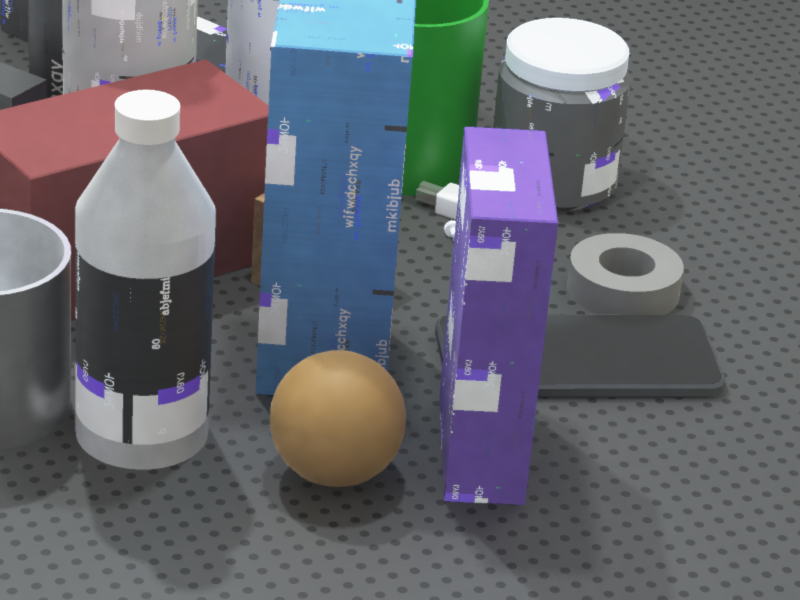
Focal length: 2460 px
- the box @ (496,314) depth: 3.8 feet
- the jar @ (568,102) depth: 4.6 feet
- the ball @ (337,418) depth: 3.8 feet
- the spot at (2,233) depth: 4.1 feet
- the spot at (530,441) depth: 3.9 feet
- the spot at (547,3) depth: 5.6 feet
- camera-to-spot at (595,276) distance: 4.5 feet
